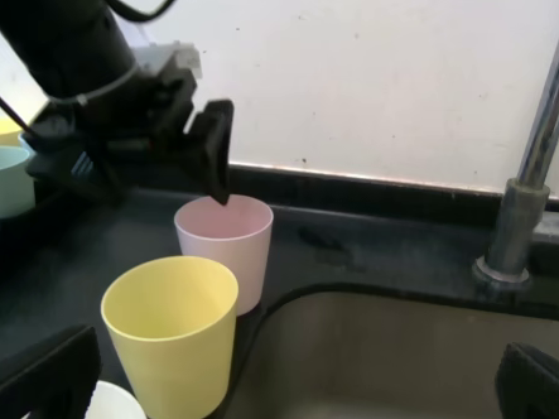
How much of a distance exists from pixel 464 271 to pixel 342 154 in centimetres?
19.0

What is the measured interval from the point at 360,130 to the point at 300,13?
0.142 meters

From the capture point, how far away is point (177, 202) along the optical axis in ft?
1.724

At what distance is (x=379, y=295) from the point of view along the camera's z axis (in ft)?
1.237

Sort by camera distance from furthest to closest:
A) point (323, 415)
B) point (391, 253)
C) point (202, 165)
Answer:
point (391, 253), point (323, 415), point (202, 165)

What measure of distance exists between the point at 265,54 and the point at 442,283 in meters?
0.306

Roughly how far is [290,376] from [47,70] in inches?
11.54

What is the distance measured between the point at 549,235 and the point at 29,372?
1.355ft

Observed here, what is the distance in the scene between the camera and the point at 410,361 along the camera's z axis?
1.255ft

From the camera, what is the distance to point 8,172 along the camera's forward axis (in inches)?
15.79

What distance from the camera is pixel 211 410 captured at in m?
0.262

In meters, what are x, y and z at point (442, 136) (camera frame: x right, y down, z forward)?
(0.184, -0.082, 0.458)

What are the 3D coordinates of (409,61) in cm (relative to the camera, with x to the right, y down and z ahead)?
(13.9, -15.8, 43.4)

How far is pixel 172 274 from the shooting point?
274mm

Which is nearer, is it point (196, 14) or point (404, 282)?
point (404, 282)

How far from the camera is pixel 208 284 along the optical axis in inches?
10.78

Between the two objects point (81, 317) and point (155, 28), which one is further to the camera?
point (155, 28)

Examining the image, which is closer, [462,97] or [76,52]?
[76,52]

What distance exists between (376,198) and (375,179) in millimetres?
23

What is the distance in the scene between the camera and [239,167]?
20.26 inches

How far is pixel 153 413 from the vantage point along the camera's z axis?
0.250 meters

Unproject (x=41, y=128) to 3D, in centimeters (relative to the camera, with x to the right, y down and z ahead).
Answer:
(-15.5, -5.3, 27.5)

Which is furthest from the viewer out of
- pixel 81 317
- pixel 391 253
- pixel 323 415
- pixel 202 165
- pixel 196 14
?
pixel 196 14
